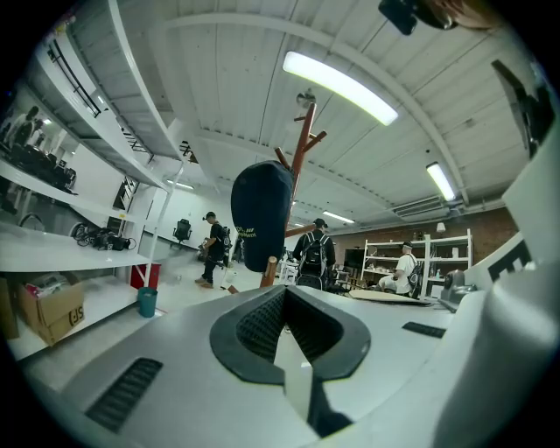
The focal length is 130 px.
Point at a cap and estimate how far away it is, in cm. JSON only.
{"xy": [261, 193], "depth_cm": 26.7}
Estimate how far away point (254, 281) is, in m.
3.537
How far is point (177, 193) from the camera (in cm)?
403.6
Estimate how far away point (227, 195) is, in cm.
451.2
